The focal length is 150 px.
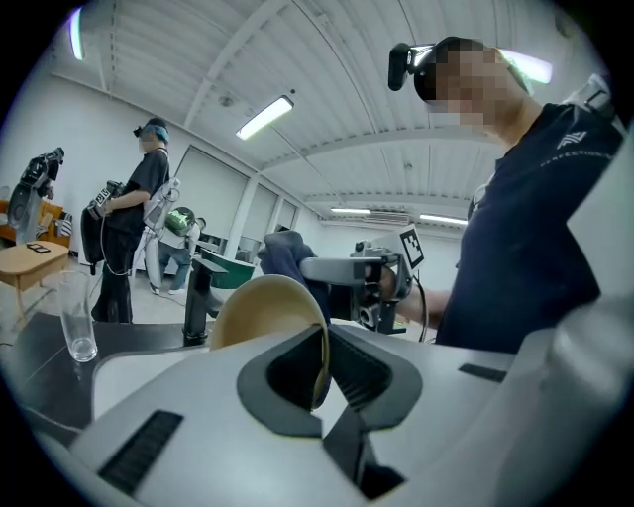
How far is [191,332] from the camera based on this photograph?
9.97 inches

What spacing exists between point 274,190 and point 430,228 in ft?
15.102

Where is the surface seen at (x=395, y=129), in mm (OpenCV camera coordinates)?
(999, -1611, 1492)

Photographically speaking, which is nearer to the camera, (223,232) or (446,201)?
(446,201)

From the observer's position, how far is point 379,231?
14.344 ft

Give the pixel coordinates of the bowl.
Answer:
[261,309]

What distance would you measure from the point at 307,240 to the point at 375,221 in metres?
2.364

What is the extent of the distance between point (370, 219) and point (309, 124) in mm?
3168

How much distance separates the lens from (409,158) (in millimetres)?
1911

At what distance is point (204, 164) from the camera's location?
7.934 ft

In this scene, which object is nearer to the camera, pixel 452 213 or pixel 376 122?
pixel 376 122

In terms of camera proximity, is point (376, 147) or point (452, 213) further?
point (452, 213)

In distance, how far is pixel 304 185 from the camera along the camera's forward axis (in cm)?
386.1

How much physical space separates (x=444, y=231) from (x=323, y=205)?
12.002 feet

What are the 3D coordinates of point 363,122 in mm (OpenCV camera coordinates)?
(581, -1722, 1560)

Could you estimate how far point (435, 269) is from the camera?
358.4 cm

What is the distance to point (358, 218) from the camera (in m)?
4.624

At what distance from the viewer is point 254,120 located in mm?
1482
